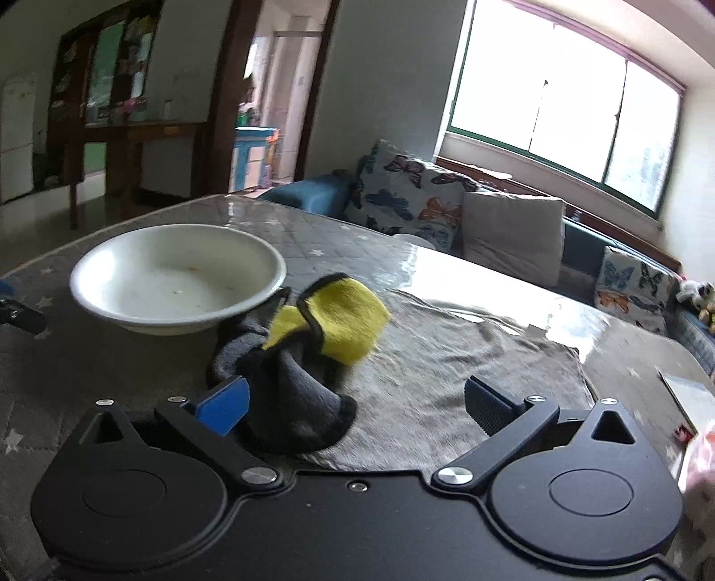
Tell me whether the spot at (505, 219) is closer to the camera than the spot at (109, 355).
Answer:
No.
Which has the larger distance to the camera, the crumpled yellow-and-grey microfibre cloth located at (319, 338) or the spot at (426, 390)?
Answer:
The spot at (426, 390).
please estimate depth for the spot at (167, 320)
[cm]
Answer:
21.0 cm.
From the camera's viewpoint, is the spot at (363, 18) closer in than the spot at (224, 398)?
Answer:
No.
The spot at (363, 18) is how far from the crumpled yellow-and-grey microfibre cloth located at (319, 338), in cm?
Answer:
215.5 cm.
What's the distance from my viewpoint to the spot at (617, 307), in cm?
Answer:
138.7 cm.
